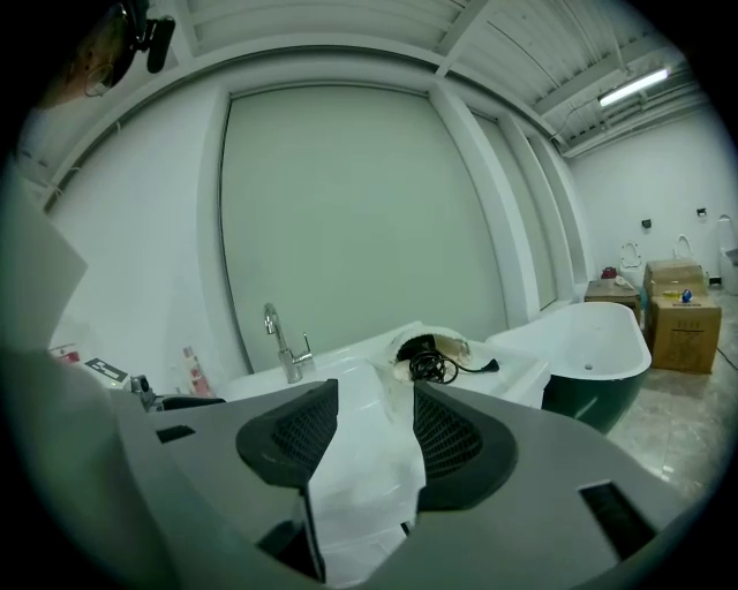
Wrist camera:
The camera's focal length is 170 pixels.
What depth does the camera see the point at 431,319 at? Answer in millimeters. No need to be exact. Answer in JSON. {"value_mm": 889}
Assess if the point at 465,376 is at a larger distance from the camera than the point at 495,309. Answer in JSON. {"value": false}
The point at 321,141 vs the point at 501,186: is the first one farther from the camera? Answer in JSON. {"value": false}
